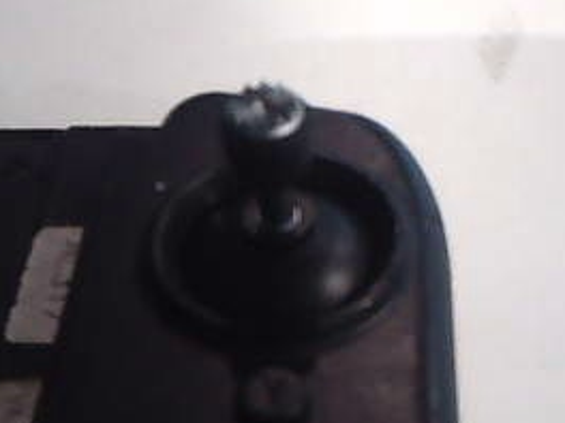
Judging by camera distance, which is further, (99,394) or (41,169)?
(41,169)

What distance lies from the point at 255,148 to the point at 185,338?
2.1cm

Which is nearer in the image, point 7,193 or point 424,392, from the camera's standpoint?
point 424,392

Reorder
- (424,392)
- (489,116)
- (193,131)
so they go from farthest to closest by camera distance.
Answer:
(489,116) > (193,131) > (424,392)

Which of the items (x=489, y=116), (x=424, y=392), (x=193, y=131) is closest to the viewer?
(x=424, y=392)

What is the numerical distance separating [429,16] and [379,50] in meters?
0.013

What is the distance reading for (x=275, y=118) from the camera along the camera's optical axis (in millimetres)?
95

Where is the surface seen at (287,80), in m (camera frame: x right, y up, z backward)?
(0.001, 0.024, -0.186)

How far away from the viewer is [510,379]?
145mm

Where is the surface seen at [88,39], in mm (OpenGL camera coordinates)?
(-37, 33, -195)

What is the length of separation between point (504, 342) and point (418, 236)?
5.0 centimetres

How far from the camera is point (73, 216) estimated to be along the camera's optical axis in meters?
0.131

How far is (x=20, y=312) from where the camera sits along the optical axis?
0.392 feet

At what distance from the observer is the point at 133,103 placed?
0.604 feet

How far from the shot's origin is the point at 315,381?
94mm

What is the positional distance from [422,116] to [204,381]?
0.095m

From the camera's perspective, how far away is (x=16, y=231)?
0.427ft

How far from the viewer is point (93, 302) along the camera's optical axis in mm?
106

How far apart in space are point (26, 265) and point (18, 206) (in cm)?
1.2

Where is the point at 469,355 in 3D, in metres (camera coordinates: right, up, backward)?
(0.029, -0.022, -0.147)

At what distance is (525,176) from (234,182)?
0.253 feet

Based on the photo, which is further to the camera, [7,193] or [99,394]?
[7,193]

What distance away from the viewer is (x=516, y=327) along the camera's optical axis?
5.89 inches
